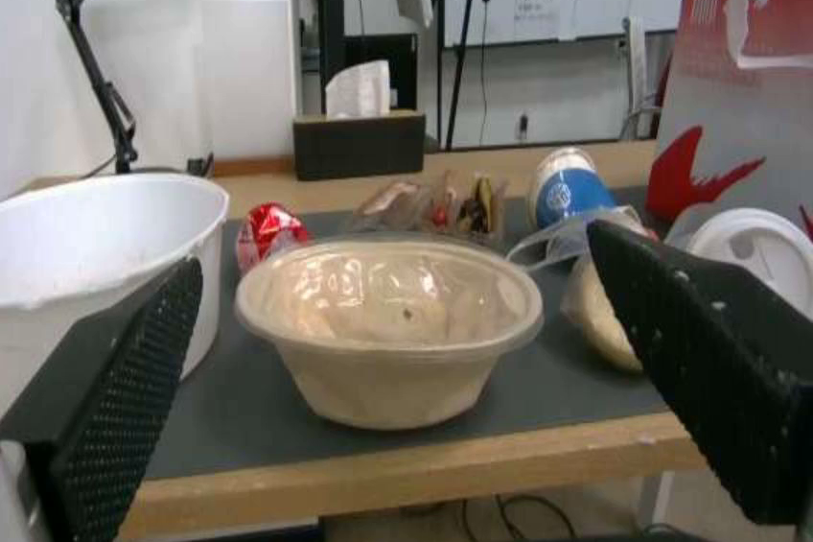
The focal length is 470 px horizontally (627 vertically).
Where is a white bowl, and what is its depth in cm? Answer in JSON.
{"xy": [392, 329], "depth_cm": 36.8}
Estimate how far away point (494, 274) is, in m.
0.354
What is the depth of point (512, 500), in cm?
123.8
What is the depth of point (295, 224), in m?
0.531
